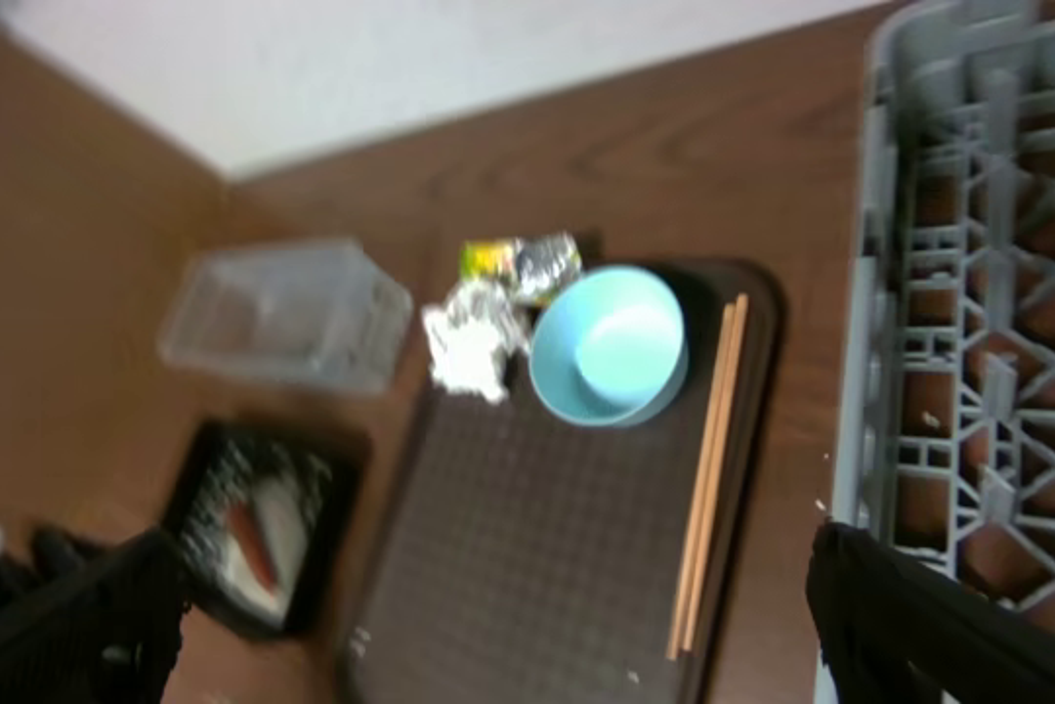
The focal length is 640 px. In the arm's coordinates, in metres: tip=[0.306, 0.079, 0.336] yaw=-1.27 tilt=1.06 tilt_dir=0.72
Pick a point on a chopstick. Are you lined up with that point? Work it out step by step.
Chopstick: at (694, 564)
Spot straight below the gripper: (852, 659)
Error right in the picture ~ -0.077 m
Error up in the picture ~ 0.056 m
Picture right, in the arm's axes = (cos(yaw), sin(yaw)) = (cos(-1.27), sin(-1.27)) = (0.296, -0.955)
Picture up, in the arm's axes = (-sin(yaw), cos(yaw)) = (0.955, 0.296)
Move = error right * picture right + error up * picture up = -0.077 * (0.296, -0.955) + 0.056 * (0.955, 0.296) = (0.031, 0.090) m
Goal = tip + move = (0.306, 0.079) + (0.031, 0.090) = (0.337, 0.169) m
Length of the move = sqrt(0.031**2 + 0.090**2) = 0.095 m
Lined up (within 0.02 m)? 0.095 >= 0.02, so no
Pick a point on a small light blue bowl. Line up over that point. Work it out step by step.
Small light blue bowl: at (608, 364)
Spot straight below the gripper: (852, 659)
Error right in the picture ~ -0.121 m
Error up in the picture ~ 0.209 m
Picture right, in the arm's axes = (cos(yaw), sin(yaw)) = (cos(-1.27), sin(-1.27)) = (0.296, -0.955)
Picture up, in the arm's axes = (-sin(yaw), cos(yaw)) = (0.955, 0.296)
Move = error right * picture right + error up * picture up = -0.121 * (0.296, -0.955) + 0.209 * (0.955, 0.296) = (0.164, 0.177) m
Goal = tip + move = (0.306, 0.079) + (0.164, 0.177) = (0.470, 0.256) m
Length of the move = sqrt(0.164**2 + 0.177**2) = 0.241 m
Lined up before moving (within 0.02 m)? 0.241 >= 0.02, so no
